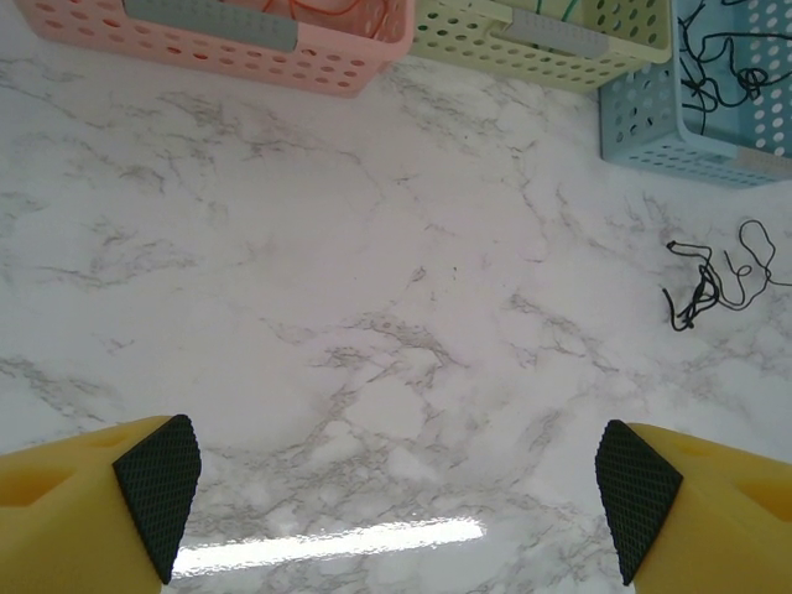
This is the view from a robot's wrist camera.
**Is the green basket seen at x=606, y=37 found on the right side of the jaws from the camera's view? Return a boolean.**
true

**How much more forward travel do the fingers need to be level with the pink basket seen at x=339, y=52? Roughly is fine. Tell me briefly.**
224mm from the fingertips.

**Would you say the end effector should go up or down, in its camera view, to point directly at the pink basket seen at x=339, y=52? Tell me briefly.**
Up from the camera's view.

**Give the vertical distance between the gripper's pointing direction and the green basket seen at x=606, y=37 in the hand-mounted camera view. Roughly is fine. Tell me briefly.**
A correction of 67mm up.

**How much should the claw move across and up or down to aim at the blue basket seen at x=650, y=133? Roughly is fine. Tell me briefly.**
Move 193mm to the right and 1mm up.

**Work out how much the end effector should move sideways and vertically to point at the grey handle plate seen at x=529, y=27. Roughly is fine. Tell me briefly.**
Move the gripper 80mm to the right and 73mm up.

**how far forward along the tool axis is the green basket seen at x=606, y=37 relative to the finger tips
Roughly is fine. Tell me briefly.**
Approximately 310mm.

**What's the horizontal offset of the pink basket seen at x=339, y=52 from the tool tip in this view? Roughly is fine. Tell me briefly.**
Roughly 35mm to the left.

